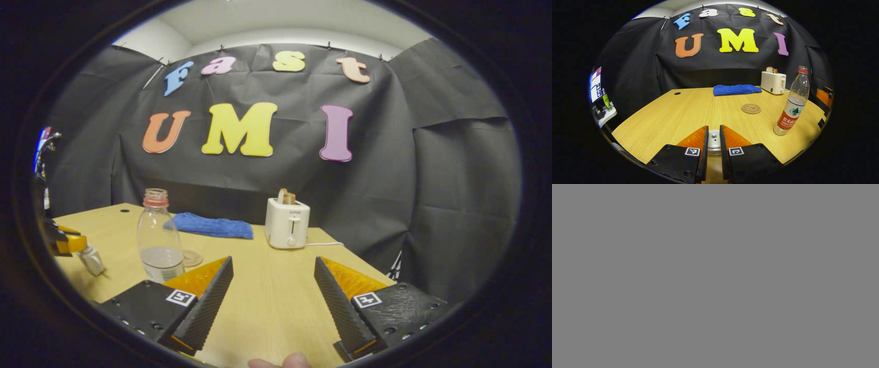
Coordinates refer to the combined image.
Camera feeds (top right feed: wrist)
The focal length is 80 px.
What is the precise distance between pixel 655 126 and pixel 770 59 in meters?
0.882

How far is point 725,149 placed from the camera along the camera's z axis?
0.074 m

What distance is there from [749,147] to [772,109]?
1.026 ft

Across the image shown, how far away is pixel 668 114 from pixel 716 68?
0.513 meters

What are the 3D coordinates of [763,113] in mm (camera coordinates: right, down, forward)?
(193, 92, 270)

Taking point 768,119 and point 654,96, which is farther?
point 654,96

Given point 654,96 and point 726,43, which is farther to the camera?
point 654,96

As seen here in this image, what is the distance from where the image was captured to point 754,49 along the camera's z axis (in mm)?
527

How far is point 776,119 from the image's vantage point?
0.218m

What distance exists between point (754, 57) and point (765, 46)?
7.10 inches

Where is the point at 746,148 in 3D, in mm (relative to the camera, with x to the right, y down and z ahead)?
(35, 70, 65)

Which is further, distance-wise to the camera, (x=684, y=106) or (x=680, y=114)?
(x=684, y=106)

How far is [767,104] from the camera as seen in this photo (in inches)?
13.41

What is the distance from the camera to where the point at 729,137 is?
0.343 feet

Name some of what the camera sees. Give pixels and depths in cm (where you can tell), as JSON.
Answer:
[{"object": "wooden table", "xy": [674, 115], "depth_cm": 29.0}, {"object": "green bottle", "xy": [606, 100]}, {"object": "white toaster", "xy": [773, 82], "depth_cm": 42.4}, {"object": "water bottle", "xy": [793, 102]}, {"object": "round cork coaster", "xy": [751, 108], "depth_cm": 31.1}, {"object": "white teapot lid", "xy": [714, 143], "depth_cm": 10.1}]

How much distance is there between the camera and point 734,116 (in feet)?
0.894

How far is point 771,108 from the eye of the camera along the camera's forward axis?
297mm

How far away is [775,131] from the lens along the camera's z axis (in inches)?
6.11
